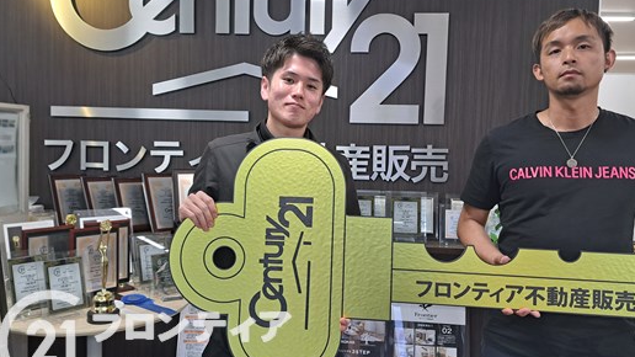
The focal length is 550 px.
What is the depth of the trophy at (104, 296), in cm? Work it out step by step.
Opposite edges: (104, 220), (103, 323)
Physical size ≈ 39.9 cm
Size in pixels = √((104 - 103)² + (323 - 220)²) = 103 px
Depth = focal length · physical size / size in pixels = 550 · 39.9 / 103 = 213.1 cm
